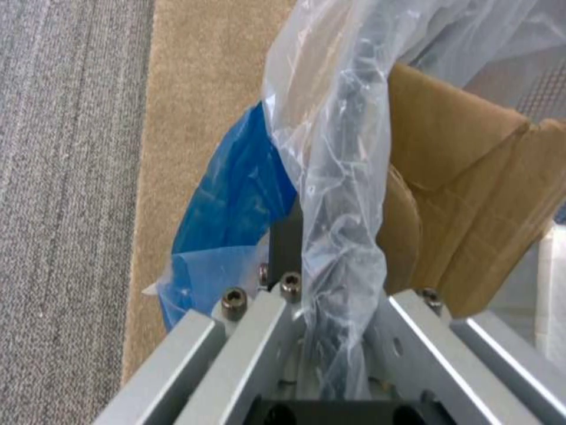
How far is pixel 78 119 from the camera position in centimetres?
42.2

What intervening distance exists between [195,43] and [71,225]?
0.941ft

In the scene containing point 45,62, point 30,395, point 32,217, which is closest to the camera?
point 30,395

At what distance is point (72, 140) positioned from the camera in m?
0.41

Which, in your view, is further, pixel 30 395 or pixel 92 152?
pixel 92 152

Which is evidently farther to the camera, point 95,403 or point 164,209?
point 164,209

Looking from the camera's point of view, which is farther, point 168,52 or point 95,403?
point 168,52

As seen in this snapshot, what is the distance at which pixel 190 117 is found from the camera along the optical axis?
17.55 inches

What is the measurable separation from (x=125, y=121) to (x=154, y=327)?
0.24 meters

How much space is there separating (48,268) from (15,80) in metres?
0.23

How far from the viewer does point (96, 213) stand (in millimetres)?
388

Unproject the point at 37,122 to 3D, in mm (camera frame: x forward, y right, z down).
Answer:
(411, -354, -101)

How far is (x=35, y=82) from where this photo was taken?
0.43 meters

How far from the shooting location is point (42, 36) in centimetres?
45.2

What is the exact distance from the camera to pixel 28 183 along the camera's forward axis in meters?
0.39

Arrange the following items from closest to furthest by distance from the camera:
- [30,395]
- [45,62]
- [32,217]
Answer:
1. [30,395]
2. [32,217]
3. [45,62]

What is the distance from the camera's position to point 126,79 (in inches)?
17.78

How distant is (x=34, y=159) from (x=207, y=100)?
24.8 cm

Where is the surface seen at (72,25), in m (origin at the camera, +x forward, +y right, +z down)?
(0.467, -0.344, -0.234)

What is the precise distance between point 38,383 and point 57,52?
36.7cm

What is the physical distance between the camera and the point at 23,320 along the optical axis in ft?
1.12

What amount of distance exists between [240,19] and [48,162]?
1.143 ft

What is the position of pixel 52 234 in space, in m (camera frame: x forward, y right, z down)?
(0.371, -0.300, 0.019)
